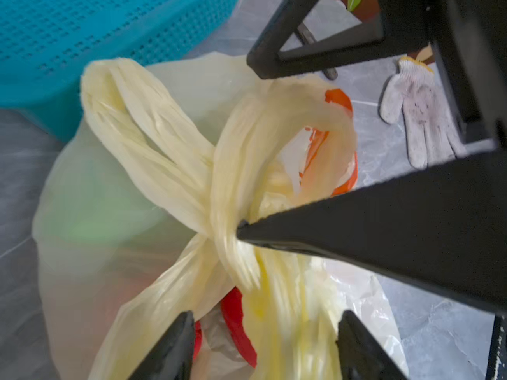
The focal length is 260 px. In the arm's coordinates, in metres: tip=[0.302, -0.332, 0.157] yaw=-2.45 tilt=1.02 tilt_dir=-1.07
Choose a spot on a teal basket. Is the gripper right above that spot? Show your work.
Teal basket: pixel (6, 19)
Going straight down, the gripper lands at: (265, 327)
Offset right in the picture ~ -0.248 m
Offset up in the picture ~ 0.276 m
Picture right, in the arm's axes = (cos(yaw), sin(yaw)) = (cos(-2.45), sin(-2.45)) = (-0.770, -0.638)
Picture up, in the arm's axes = (-sin(yaw), cos(yaw)) = (0.638, -0.770)
Move = offset right * picture right + offset up * picture up = -0.248 * (-0.770, -0.638) + 0.276 * (0.638, -0.770) = (0.367, -0.054) m
Goal = tip + move = (0.302, -0.332) + (0.367, -0.054) = (0.669, -0.386) m
Distance to move = sqrt(0.367**2 + (-0.054)**2) = 0.371 m
Lined up (within 0.02 m)? 0.371 >= 0.02, so no
